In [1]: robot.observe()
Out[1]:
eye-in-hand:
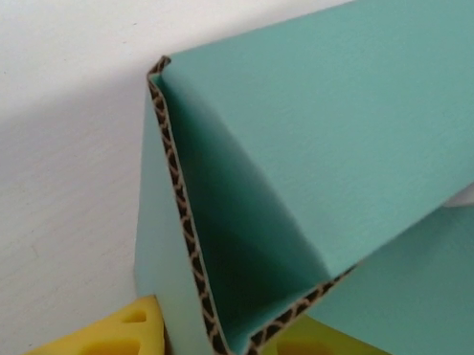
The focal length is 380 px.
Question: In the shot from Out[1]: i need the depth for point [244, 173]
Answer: about 6.5 cm

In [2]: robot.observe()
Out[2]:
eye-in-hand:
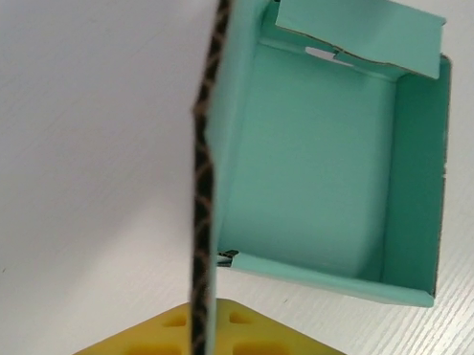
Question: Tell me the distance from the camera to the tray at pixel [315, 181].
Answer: about 23.3 cm

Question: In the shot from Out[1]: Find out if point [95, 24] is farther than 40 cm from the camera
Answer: nope

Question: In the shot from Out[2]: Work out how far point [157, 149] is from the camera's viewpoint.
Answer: about 25.7 cm

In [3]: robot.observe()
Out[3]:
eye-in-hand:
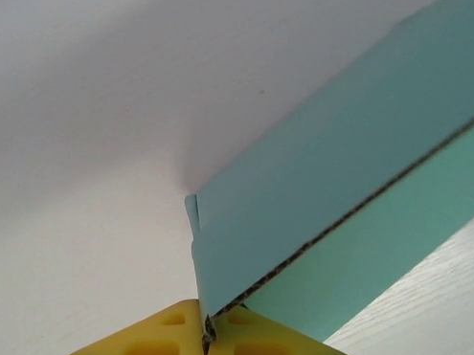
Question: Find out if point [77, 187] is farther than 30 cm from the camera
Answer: nope

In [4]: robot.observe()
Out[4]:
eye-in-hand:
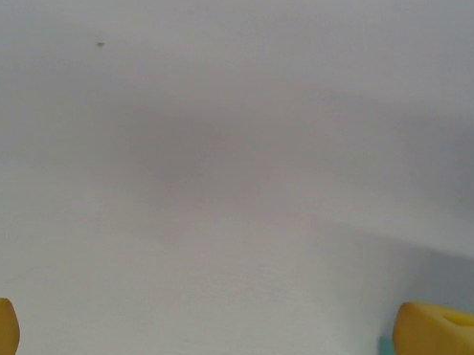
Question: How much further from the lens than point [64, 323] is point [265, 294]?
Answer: about 3.5 cm

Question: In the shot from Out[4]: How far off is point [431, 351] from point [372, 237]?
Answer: about 21.4 cm

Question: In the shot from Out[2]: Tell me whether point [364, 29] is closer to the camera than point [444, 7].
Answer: yep

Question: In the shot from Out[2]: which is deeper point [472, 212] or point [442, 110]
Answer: point [472, 212]

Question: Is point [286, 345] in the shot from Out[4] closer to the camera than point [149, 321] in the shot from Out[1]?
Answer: nope

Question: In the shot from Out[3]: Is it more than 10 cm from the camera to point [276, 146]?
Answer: yep

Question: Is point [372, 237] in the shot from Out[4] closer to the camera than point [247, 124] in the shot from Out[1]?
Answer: nope

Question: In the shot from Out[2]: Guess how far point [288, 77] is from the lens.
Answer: about 24.9 cm

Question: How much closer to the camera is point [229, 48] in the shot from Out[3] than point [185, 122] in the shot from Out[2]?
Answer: 6.2 cm

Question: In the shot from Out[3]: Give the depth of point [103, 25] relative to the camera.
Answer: about 19.8 cm

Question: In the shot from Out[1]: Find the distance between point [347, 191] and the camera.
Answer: about 6.4 cm

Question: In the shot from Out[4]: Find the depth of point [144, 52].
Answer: about 28.6 cm

